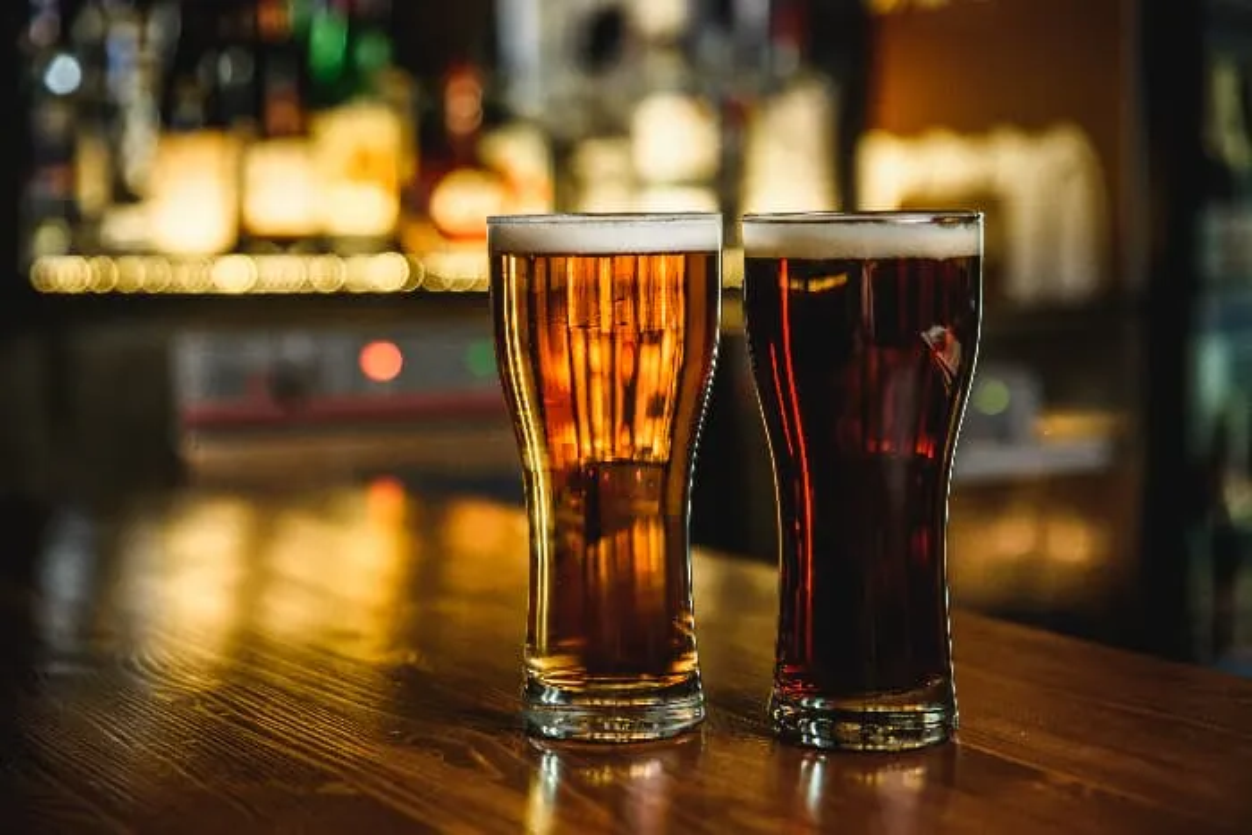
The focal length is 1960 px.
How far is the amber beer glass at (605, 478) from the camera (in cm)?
75.1
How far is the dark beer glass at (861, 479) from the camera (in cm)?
73.5
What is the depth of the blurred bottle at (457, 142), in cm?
310.5
